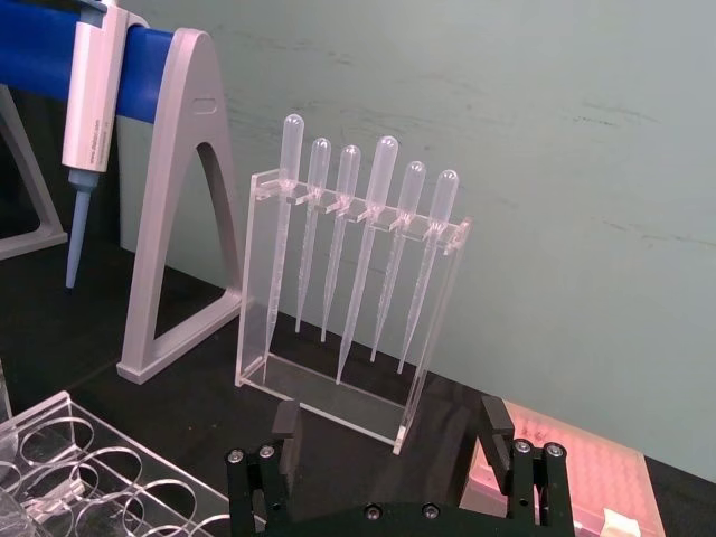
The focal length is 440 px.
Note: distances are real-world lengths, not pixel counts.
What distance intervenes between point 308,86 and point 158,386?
0.533 meters

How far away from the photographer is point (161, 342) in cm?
41.0

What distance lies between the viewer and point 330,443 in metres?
0.357

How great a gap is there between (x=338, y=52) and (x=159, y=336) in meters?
0.500

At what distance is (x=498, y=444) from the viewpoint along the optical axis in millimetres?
142

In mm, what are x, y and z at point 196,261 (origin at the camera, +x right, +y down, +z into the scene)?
(-349, -18, 954)

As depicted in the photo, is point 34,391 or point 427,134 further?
point 427,134

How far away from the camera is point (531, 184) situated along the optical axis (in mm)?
634

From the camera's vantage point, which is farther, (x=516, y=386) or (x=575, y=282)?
(x=516, y=386)

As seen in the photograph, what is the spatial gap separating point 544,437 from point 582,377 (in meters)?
0.460

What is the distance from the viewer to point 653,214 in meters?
0.591

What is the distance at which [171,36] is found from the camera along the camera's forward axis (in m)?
0.327

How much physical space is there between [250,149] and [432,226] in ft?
1.930

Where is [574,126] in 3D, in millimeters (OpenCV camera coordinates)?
(292, -192, 588)

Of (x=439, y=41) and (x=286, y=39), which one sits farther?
(x=286, y=39)

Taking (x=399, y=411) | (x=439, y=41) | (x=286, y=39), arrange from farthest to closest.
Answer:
(x=286, y=39) → (x=439, y=41) → (x=399, y=411)

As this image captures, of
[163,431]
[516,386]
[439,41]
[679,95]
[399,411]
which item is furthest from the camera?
[516,386]

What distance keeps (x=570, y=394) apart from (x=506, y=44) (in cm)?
55.4

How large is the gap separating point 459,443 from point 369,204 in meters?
0.222

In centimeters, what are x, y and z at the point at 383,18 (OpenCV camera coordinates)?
(3.8, -36.6, 63.8)

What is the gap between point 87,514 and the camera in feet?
0.860

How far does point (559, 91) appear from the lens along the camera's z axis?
580mm

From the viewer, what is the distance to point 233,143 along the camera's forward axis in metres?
0.811
